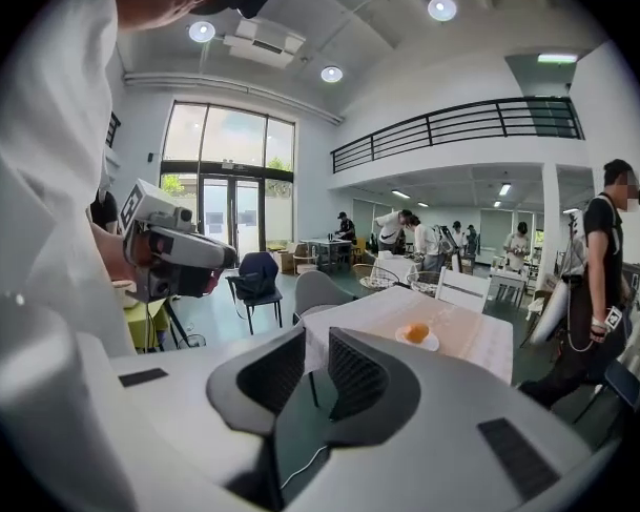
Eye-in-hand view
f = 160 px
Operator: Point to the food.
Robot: (417, 331)
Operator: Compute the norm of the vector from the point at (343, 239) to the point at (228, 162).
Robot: approx. 3.65 metres
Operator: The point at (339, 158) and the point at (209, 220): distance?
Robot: approx. 4.18 metres
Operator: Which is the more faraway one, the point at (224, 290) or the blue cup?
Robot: No blue cup in view, so I can't say.
